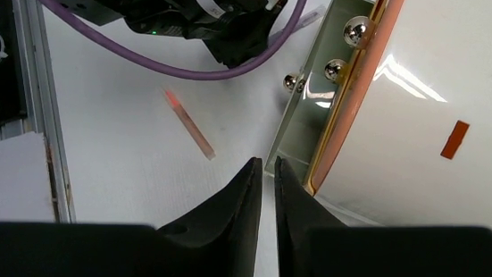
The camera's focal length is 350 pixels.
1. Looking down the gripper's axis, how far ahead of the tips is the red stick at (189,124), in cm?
20.3 cm.
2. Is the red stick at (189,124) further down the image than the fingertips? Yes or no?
No.
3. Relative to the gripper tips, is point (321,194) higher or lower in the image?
Lower.
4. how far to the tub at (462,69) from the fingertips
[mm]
126 mm.
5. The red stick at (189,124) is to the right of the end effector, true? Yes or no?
No.
